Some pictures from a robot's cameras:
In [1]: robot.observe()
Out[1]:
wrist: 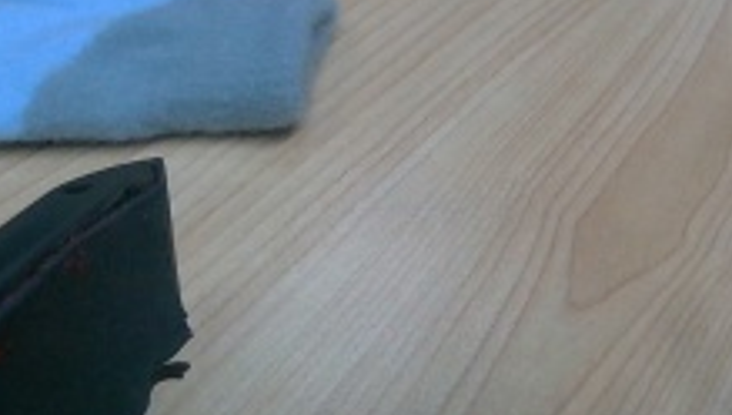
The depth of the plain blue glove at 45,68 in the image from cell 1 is 7.5in.
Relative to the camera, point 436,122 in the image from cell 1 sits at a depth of 7.5in.
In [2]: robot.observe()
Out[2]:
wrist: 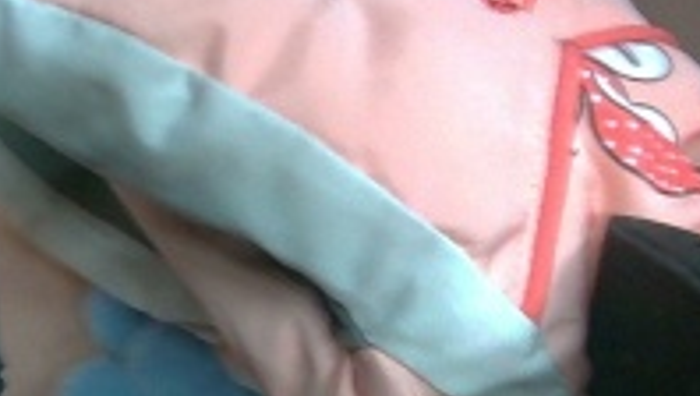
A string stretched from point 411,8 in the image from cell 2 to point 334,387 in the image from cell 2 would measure 1.8in.
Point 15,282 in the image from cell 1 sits 2.6in from the camera.
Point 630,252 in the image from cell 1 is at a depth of 6.2in.
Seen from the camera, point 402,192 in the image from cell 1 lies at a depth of 6.8in.
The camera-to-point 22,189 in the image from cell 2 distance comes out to 5.3in.
